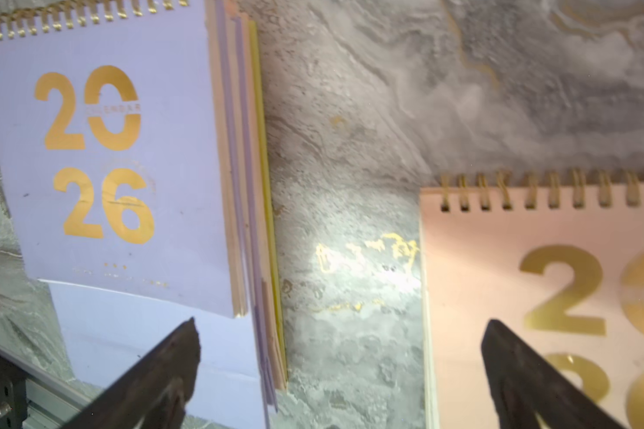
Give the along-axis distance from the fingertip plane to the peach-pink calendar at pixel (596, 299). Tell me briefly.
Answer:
Approx. 1.0 inches.
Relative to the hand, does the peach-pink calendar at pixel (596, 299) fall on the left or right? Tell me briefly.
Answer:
Going by the photo, right.
